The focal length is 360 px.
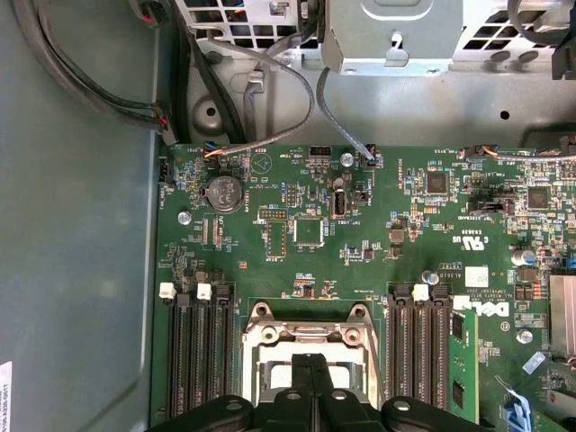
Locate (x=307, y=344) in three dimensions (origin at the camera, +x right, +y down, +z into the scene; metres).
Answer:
(0.010, 0.068, 0.196)

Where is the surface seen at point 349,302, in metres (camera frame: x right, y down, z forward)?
(0.035, 0.047, 0.203)

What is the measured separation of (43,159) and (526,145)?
0.253 metres

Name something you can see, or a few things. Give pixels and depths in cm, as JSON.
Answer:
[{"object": "green motherboard", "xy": [306, 234], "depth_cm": 20.6}, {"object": "coin battery", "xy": [222, 191], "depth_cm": 20.4}]

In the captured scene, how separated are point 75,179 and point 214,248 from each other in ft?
0.286

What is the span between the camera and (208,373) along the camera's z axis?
201 mm

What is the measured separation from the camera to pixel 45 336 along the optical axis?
12.1cm

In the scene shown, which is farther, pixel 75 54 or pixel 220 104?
pixel 220 104

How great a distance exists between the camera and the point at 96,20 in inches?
5.72

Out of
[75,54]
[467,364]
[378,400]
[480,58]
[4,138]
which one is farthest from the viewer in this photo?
[480,58]

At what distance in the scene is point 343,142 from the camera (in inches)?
8.76

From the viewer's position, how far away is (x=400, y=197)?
0.206m

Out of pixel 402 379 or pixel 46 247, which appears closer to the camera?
pixel 46 247

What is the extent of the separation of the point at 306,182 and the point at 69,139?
120 millimetres

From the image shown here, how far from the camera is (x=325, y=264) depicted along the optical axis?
0.205 m

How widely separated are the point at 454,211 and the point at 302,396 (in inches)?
5.68

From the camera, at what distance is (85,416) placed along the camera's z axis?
145 mm

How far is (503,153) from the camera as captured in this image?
20.5cm
